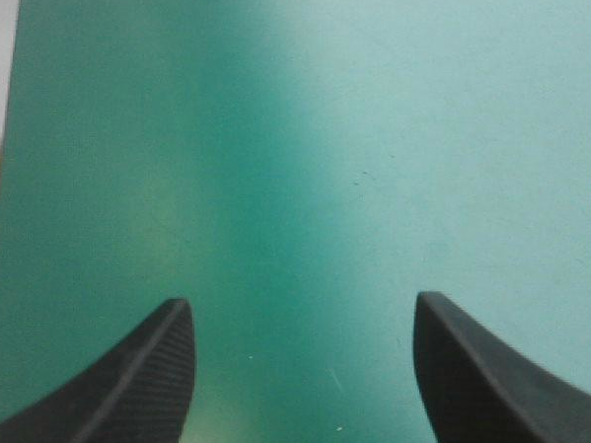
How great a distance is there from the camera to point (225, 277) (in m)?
0.412

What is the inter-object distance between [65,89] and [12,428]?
54.4 centimetres

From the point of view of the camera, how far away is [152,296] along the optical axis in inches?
16.62

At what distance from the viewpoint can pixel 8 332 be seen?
44.3cm

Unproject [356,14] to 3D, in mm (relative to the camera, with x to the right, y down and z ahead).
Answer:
(62, -209, 486)

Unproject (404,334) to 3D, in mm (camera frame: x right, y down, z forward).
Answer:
(79, 83, 362)

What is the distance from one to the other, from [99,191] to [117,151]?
0.150ft

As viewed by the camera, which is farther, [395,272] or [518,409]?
[395,272]

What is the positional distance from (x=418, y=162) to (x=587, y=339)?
176 mm

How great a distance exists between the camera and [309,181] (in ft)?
1.408

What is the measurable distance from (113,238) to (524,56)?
403 mm

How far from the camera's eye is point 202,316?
0.404 metres

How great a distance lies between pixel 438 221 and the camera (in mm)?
388

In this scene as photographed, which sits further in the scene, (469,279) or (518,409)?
(469,279)

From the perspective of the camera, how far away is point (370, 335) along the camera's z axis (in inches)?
14.45

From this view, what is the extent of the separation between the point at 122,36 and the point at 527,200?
1.481 feet

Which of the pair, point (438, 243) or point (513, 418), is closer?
point (513, 418)

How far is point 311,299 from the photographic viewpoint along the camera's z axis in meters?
0.388

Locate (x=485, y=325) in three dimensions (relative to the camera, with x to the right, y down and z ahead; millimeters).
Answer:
(135, 73, 352)

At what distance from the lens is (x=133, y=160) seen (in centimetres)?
48.4

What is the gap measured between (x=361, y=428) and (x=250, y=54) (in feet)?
1.188
